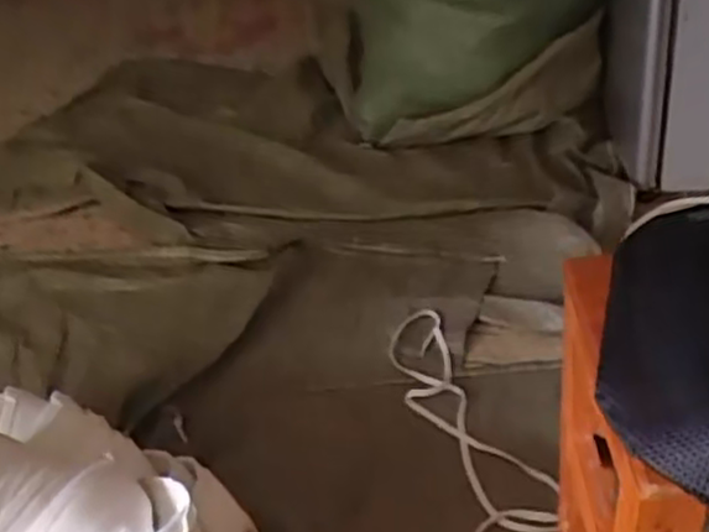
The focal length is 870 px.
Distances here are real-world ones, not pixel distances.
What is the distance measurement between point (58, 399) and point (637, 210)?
1.015m

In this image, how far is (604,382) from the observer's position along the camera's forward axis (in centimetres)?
53.1

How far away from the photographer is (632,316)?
0.563m

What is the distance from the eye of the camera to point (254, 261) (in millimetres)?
1482

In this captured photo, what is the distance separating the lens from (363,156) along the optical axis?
1737 mm

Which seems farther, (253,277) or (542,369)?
(253,277)

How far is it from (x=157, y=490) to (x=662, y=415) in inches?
19.82

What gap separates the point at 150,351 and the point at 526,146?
0.928m

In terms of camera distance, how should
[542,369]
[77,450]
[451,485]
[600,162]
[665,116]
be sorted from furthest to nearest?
[600,162] → [665,116] → [542,369] → [451,485] → [77,450]

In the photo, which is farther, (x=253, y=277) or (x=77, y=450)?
(x=253, y=277)

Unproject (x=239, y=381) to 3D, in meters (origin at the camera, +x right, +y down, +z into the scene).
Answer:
(-0.159, 0.160, 1.201)

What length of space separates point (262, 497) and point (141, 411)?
0.307m

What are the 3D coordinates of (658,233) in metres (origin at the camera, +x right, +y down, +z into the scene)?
(0.215, -0.023, 0.609)

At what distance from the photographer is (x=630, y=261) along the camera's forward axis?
1.951 feet

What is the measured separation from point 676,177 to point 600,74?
1.204 feet

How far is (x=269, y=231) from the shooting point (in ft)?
5.038

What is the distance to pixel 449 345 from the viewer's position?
4.265 ft

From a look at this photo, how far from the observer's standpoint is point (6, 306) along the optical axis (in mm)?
1443

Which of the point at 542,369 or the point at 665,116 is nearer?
the point at 542,369

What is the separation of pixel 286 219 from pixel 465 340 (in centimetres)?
45.2

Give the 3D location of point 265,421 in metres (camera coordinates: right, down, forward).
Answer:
(-0.116, 0.203, 1.130)

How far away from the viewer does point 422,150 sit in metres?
1.766

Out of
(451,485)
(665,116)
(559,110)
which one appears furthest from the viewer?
(559,110)
